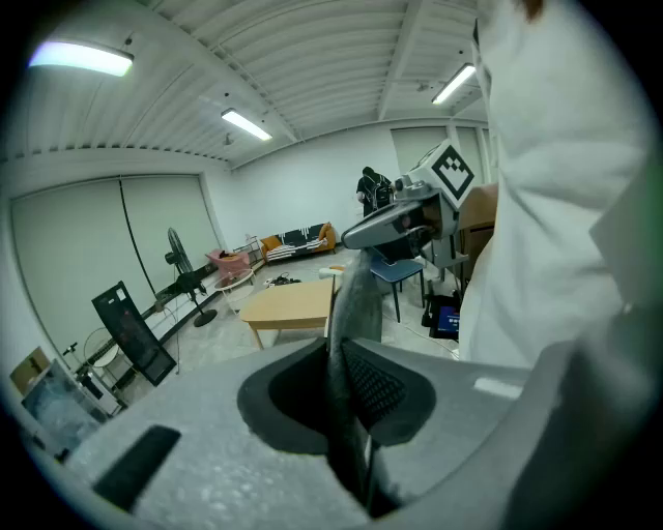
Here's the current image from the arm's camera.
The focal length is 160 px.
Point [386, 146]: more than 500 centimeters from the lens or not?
No.
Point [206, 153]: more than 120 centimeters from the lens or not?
Yes.
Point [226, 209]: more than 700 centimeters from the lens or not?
No.
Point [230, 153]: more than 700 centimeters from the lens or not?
No.
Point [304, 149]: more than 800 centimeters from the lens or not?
No.
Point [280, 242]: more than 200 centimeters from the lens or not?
Yes.
